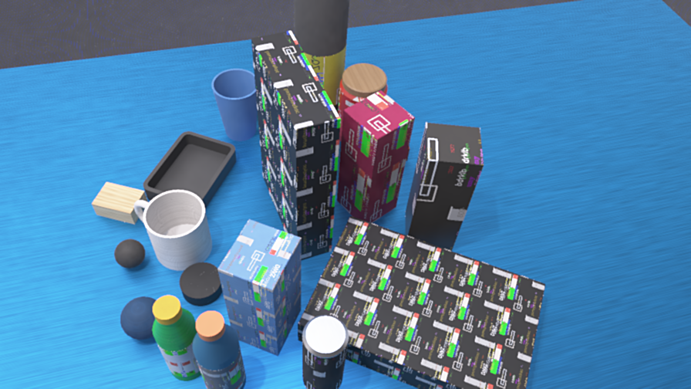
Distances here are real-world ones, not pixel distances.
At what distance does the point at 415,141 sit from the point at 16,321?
2.265 feet

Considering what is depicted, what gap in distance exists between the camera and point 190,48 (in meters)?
1.168

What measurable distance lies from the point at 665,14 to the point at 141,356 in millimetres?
1360

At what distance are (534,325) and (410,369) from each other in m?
0.183

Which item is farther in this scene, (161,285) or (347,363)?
(161,285)

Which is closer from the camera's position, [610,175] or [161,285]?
[161,285]

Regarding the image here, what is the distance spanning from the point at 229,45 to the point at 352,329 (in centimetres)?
70.4

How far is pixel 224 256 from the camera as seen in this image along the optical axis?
0.859 metres

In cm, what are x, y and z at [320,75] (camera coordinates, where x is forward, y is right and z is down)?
(95.8, -4.2, -20.2)

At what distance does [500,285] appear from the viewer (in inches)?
31.33

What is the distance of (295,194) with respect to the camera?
739 millimetres

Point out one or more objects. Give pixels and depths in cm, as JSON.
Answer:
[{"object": "tray", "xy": [192, 167], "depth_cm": 96.3}, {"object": "box", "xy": [372, 156], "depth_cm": 77.9}, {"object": "cap", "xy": [200, 284], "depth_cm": 80.1}]

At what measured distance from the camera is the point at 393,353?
0.724 metres

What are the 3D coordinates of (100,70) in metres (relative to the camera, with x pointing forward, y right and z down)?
(1.108, -0.480, -0.243)

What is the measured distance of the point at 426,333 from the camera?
0.744 m

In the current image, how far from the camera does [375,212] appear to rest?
896mm

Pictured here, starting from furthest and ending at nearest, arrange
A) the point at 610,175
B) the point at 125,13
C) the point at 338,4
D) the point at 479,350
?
the point at 125,13 > the point at 610,175 > the point at 338,4 > the point at 479,350

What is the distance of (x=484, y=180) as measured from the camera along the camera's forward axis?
0.987 m
